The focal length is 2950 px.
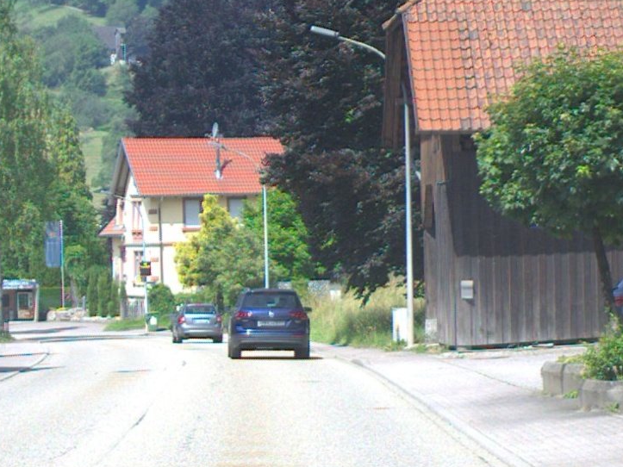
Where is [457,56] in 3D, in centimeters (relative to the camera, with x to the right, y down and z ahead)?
(301, -361, 6111)

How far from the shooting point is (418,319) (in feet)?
228

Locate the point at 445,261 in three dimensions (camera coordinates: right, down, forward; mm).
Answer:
(3409, 700, 75300)

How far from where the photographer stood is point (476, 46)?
61345mm

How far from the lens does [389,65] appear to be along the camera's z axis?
248 feet

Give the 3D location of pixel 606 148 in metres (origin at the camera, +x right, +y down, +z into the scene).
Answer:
(3.17, -0.91, 31.89)

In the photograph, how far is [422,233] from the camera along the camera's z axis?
74780 mm

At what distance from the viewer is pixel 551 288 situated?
6096 cm

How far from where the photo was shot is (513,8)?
62577mm

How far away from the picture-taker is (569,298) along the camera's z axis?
2401 inches

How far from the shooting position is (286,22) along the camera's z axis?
7702 cm

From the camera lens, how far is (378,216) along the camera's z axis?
7636 centimetres
